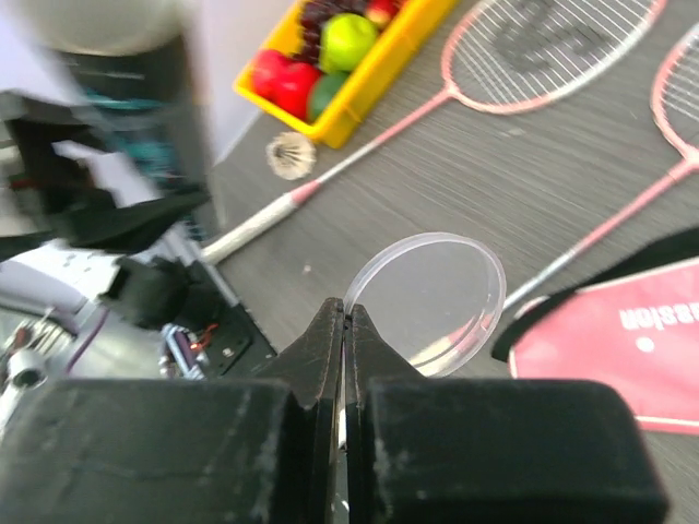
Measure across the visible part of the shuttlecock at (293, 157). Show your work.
Physical size ≈ 6.7 cm
Edges: (274, 138), (308, 172)
Size in pixels = √((308 − 274)² + (172 − 138)²) = 48 px
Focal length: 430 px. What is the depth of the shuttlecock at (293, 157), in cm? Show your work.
Distance from the camera = focal length × physical size / size in pixels = 430 × 6.7 / 48 = 60.0 cm
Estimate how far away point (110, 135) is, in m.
0.242
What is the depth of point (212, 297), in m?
0.592
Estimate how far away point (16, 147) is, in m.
0.274
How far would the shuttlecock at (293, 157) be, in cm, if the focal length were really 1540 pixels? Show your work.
Distance from the camera = focal length × physical size / size in pixels = 1540 × 6.7 / 48 = 215.0 cm
